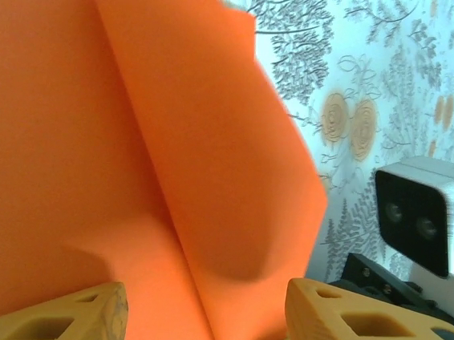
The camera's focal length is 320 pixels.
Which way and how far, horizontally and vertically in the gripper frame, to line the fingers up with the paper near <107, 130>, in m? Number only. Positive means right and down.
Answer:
[-0.028, -0.046]
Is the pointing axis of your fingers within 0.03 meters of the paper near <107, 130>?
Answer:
No.
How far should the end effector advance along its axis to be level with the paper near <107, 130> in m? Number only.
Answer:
0.015
